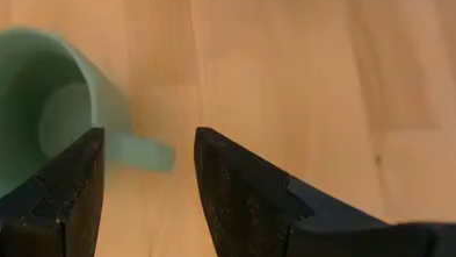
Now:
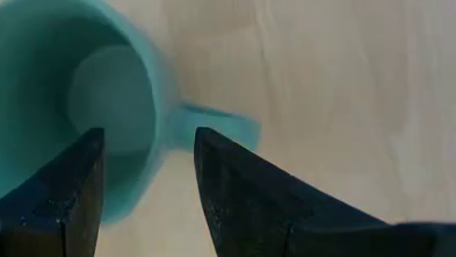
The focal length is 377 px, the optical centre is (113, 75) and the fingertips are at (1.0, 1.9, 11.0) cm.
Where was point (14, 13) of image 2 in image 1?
[7, 43]
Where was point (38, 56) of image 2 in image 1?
[21, 83]
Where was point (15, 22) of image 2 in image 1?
[6, 52]
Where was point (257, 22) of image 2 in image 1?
[199, 80]
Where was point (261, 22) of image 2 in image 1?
[202, 81]
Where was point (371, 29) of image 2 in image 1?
[285, 98]
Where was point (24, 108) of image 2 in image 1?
[4, 125]
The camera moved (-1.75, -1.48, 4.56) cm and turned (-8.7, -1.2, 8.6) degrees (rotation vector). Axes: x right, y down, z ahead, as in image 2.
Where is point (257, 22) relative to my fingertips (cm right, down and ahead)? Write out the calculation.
Same point in image 1: (199, 80)
Lens distortion: small
Without the rotation = (199, 80) rotated by (8.7, 1.2, -8.6) degrees = (204, 9)
Disparity in x = 204 − 257 = -53 px
Pixels from centre = 204 − 113 = 91 px
Depth = (focal length × move right − pixels from centre × move ahead) ÷ disparity = (377 × (-1.75) − 91 × 4.56) ÷ (-53) = (-659.75 − 414.96) ÷ (-53) = -1074.71 ÷ (-53) = 20.3 cm
Right of the camera = (x − centre x) × depth ÷ focal length = (257 − 113) × 20.3 ÷ 377 = 7.8 cm
Down from the camera = (y − centre y) × depth ÷ focal length = (22 − 75) × 20.3 ÷ 377 = -2.9 cm
Offset = (right, down, depth) − fingertips = (7.8, -2.9, 20.3) − (1.0, 1.9, 11.0) = (6.8, -4.8, 9.3) cm
Between the fingers? no
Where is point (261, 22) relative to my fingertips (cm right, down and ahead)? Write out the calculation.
Same point in image 1: (202, 81)
Lens distortion: small
Without the rotation = (202, 81) rotated by (8.7, 1.2, -8.6) degrees = (207, 9)
Disparity in x = 207 − 261 = -54 px
Pixels from centre = 207 − 113 = 94 px
Depth = (focal length × move right − pixels from centre × move ahead) ÷ disparity = (377 × (-1.75) − 94 × 4.56) ÷ (-54) = (-659.75 − 428.64) ÷ (-54) = -1088.39 ÷ (-54) = 20.2 cm
Right of the camera = (x − centre x) × depth ÷ focal length = (261 − 113) × 20.2 ÷ 377 = 7.9 cm
Down from the camera = (y − centre y) × depth ÷ focal length = (22 − 75) × 20.2 ÷ 377 = -2.8 cm
Offset = (right, down, depth) − fingertips = (7.9, -2.8, 20.2) − (1.0, 1.9, 11.0) = (6.9, -4.7, 9.2) cm
Between the fingers? no
